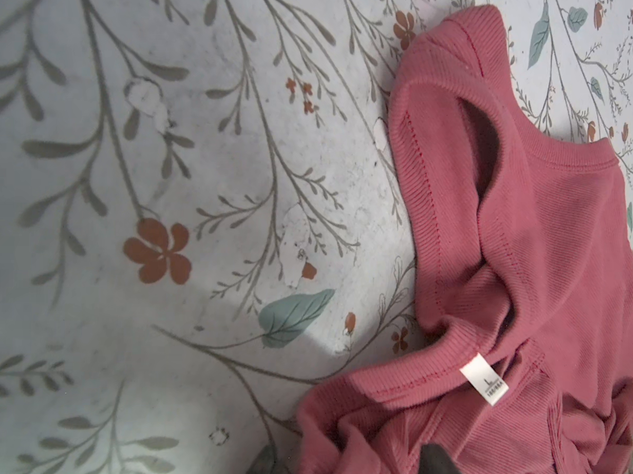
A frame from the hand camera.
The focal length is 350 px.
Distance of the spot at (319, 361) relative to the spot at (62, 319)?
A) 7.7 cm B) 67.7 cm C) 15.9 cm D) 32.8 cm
A
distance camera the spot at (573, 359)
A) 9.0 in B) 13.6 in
A
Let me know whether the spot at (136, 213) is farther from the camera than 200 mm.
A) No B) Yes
A
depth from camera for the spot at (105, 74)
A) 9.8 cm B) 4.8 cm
A
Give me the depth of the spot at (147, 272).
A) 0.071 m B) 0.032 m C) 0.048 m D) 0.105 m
D
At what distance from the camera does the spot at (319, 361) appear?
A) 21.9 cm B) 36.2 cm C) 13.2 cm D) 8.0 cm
C
